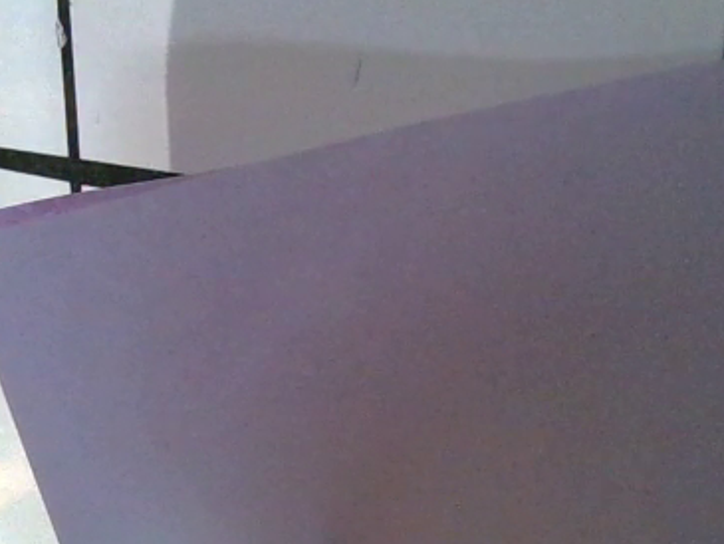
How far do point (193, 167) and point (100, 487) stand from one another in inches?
2.00

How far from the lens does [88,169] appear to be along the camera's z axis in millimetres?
122

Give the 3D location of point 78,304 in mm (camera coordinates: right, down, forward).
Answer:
(-39, 4, 105)

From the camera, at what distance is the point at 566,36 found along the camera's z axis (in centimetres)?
6.5

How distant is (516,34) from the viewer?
0.068 metres

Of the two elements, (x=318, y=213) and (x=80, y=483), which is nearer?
(x=318, y=213)

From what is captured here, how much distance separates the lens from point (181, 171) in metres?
0.104

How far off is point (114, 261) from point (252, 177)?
0.027 meters

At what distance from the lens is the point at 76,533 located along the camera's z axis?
0.122 meters

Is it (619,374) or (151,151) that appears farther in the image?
(151,151)

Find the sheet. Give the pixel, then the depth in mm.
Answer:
[411,388], 75 mm

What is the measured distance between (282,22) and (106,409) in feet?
0.191

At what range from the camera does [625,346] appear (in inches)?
2.44

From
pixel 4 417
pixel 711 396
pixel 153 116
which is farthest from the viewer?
pixel 4 417

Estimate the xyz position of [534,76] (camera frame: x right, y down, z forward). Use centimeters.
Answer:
(1.4, -1.6, 6.7)

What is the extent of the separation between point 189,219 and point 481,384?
3.9 centimetres

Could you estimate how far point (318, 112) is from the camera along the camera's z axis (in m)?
0.085

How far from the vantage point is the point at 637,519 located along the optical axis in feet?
0.209
